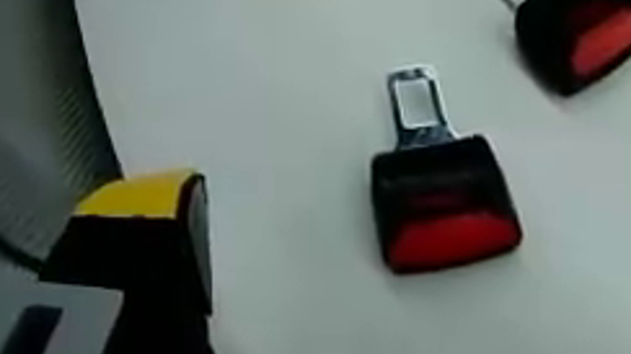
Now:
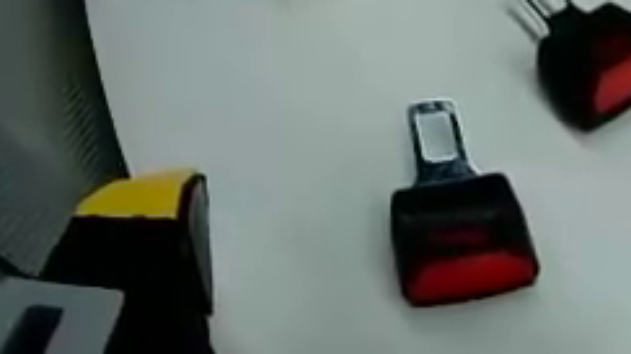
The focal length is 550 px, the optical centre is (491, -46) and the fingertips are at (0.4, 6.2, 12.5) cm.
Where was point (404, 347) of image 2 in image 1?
[389, 320]
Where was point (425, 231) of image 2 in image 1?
[405, 194]
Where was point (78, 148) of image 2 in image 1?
[73, 148]
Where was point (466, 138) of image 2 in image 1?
[445, 104]
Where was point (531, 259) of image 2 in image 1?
[513, 223]
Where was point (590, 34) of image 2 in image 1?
[568, 0]
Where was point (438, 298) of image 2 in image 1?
[420, 264]
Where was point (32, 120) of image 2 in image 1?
[26, 120]
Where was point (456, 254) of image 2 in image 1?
[436, 216]
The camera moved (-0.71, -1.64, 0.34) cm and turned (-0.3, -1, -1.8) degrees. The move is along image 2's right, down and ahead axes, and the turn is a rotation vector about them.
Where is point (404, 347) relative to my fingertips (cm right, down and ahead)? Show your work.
In image 1: (389, 320)
Lens distortion: too large to triangulate
Estimated depth ~ 17.0 cm
Right of the camera ~ -3.3 cm
Down from the camera ~ 15.2 cm
From the fingertips = (right, down, depth) - fingertips = (-3.3, 15.2, 17.0) - (0.4, 6.2, 12.5) = (-3.7, 9.0, 4.5) cm
Between the fingers? no
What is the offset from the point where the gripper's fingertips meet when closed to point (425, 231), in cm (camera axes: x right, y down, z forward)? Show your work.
In image 1: (405, 194)
Lens distortion: too large to triangulate
Estimated depth ~ 18.9 cm
Right of the camera ~ -2.5 cm
Down from the camera ~ 10.5 cm
From the fingertips = (right, down, depth) - fingertips = (-2.5, 10.5, 18.9) - (0.4, 6.2, 12.5) = (-2.9, 4.3, 6.4) cm
Between the fingers? no
